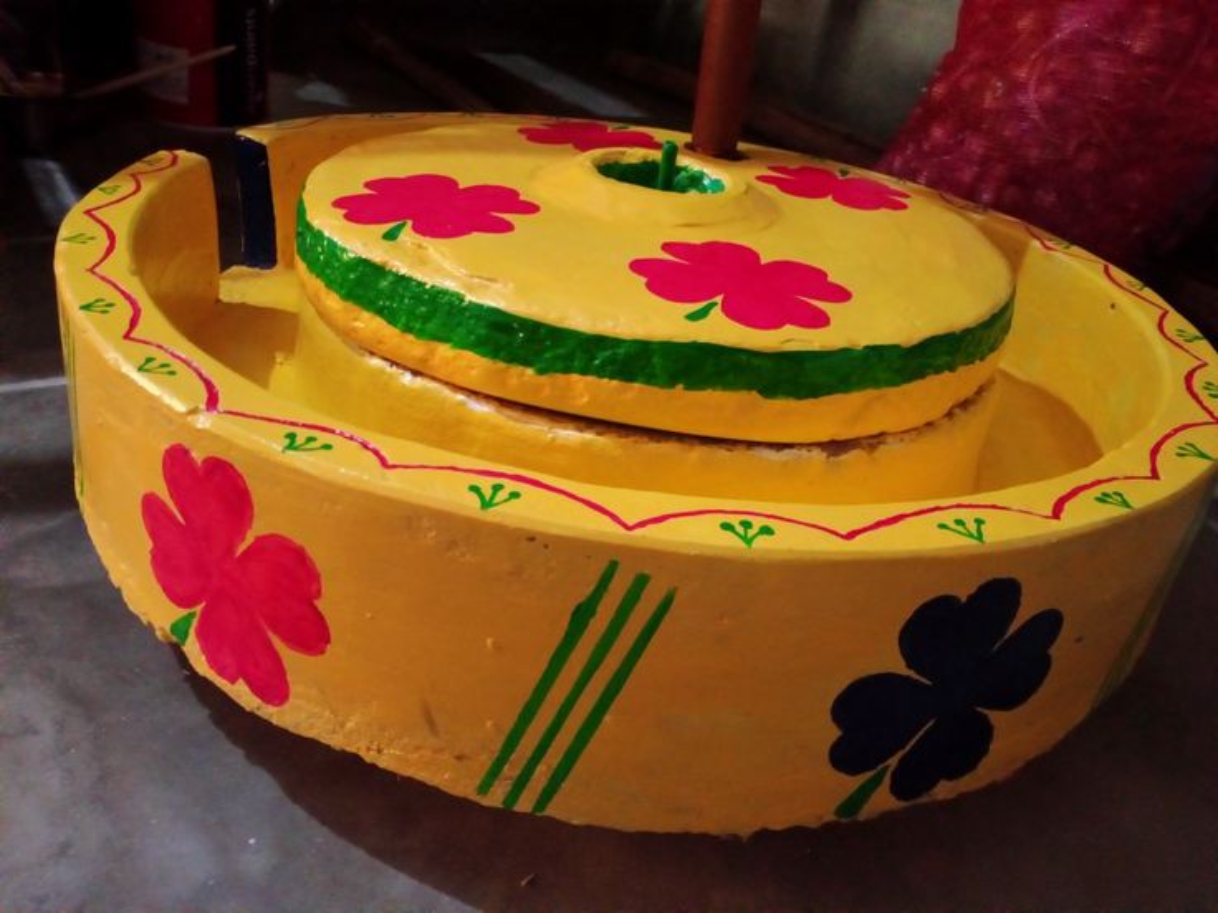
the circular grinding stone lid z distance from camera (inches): 34
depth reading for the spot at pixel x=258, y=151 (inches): 44
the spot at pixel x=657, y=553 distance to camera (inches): 29
